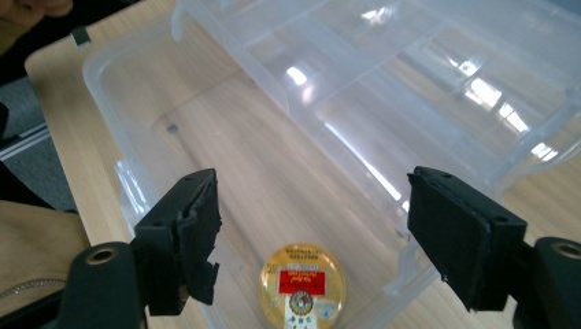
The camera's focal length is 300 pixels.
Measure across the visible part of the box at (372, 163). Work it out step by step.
Actual span ≈ 39.2 cm
Edge pixels: (119, 163), (557, 163)
Span in pixels = 557 - 119 = 438 px
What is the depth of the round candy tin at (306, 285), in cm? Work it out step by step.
Actual span ≈ 6.7 cm
Edge pixels: (259, 285), (345, 285)
Span in pixels = 345 - 259 = 86 px
Distance = focal length × actual span / span in pixels = 300 × 6.7 / 86 = 23.4 cm
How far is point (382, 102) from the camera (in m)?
0.34
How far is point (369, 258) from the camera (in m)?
0.26
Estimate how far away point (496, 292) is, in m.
0.07
